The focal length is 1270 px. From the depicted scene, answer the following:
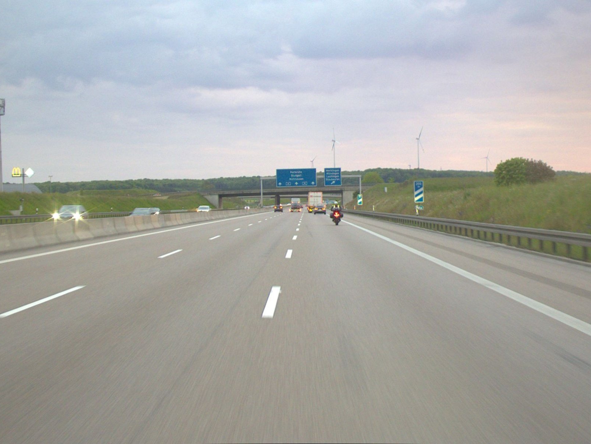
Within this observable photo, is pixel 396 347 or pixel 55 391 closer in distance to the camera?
pixel 55 391

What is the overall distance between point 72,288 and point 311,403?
1225 centimetres

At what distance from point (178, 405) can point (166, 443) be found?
4.60 ft

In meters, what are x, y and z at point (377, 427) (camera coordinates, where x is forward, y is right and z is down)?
(8.37, 0.54, 1.35)

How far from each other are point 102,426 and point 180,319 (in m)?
7.33

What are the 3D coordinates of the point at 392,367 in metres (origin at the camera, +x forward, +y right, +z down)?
(11.40, 0.87, 1.30)

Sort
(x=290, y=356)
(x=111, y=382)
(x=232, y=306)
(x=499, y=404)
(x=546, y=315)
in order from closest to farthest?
1. (x=499, y=404)
2. (x=111, y=382)
3. (x=290, y=356)
4. (x=546, y=315)
5. (x=232, y=306)

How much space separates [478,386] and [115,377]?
3.05 meters

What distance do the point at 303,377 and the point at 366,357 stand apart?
1.43m

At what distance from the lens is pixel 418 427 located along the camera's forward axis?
8394 millimetres

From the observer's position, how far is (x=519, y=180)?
7460 cm

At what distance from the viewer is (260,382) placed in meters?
10.5

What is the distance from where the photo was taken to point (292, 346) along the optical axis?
42.8 feet

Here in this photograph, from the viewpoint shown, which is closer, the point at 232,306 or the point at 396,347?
the point at 396,347

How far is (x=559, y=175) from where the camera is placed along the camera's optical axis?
205 feet

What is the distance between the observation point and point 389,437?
8096 mm

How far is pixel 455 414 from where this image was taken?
899 cm

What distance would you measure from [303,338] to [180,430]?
18.3 feet

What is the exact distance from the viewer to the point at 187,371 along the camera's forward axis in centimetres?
1115

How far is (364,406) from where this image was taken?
9.31 m

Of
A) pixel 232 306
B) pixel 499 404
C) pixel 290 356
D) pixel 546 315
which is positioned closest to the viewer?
pixel 499 404

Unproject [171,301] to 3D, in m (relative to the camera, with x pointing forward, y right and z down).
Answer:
(18.72, -1.83, 1.16)
